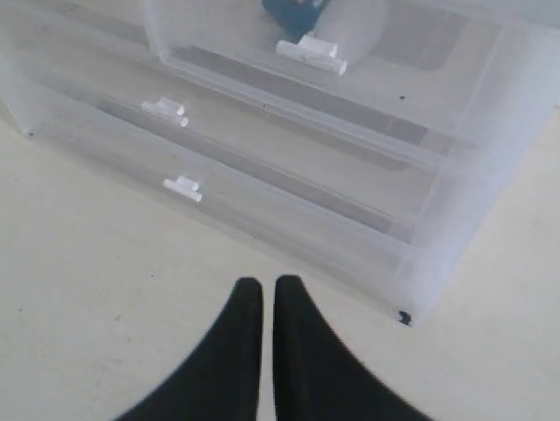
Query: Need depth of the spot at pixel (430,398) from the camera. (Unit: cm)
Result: Estimated at 29.5 centimeters.
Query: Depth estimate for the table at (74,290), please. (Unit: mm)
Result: Approximately 334 millimeters.
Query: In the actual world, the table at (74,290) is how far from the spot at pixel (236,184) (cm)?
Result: Close to 13.1 centimeters.
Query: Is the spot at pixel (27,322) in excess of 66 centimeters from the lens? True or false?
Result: False.
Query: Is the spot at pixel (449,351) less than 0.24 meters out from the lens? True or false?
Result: False.
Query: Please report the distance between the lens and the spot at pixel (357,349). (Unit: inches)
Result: I'd estimate 12.3 inches.
